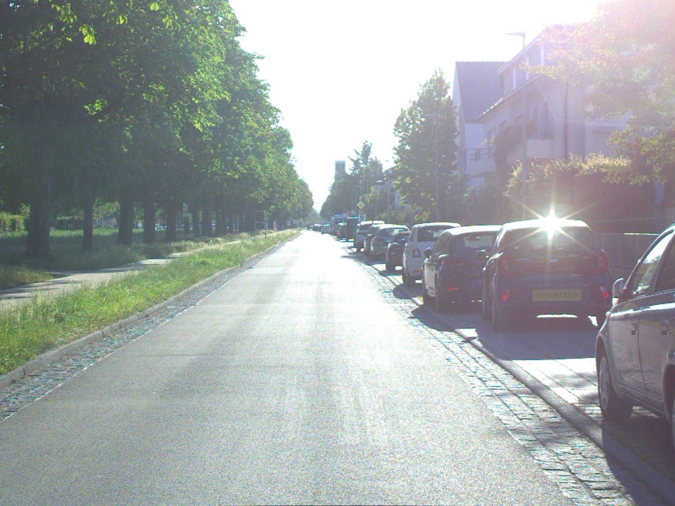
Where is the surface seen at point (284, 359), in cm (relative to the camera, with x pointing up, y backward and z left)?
(-110, -1508, 55)

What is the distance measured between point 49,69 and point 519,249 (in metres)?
22.7

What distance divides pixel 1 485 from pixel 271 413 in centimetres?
309

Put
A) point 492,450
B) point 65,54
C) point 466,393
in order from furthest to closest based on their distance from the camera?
point 65,54 > point 466,393 > point 492,450

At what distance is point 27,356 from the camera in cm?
1461

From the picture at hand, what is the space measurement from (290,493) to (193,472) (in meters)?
0.81

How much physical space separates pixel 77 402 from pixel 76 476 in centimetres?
356

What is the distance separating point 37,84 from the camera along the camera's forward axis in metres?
42.9

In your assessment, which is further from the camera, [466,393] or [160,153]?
[160,153]

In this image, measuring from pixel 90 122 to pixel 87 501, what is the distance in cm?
3803

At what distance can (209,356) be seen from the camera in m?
15.7

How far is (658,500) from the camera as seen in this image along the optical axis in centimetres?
804

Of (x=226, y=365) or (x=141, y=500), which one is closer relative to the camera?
(x=141, y=500)

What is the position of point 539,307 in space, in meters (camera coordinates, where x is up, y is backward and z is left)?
(-0.71, -19.05, -2.66)

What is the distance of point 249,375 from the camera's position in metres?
13.7

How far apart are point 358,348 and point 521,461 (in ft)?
24.8

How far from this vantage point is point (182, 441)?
9.72m

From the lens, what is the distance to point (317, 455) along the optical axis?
9196mm

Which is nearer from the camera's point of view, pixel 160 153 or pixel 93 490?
pixel 93 490

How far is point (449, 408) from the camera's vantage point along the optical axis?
11540mm

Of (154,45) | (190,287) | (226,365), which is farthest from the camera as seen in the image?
(154,45)

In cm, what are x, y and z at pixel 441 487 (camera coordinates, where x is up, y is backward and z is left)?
(-133, -825, -59)

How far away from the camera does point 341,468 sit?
28.7 feet
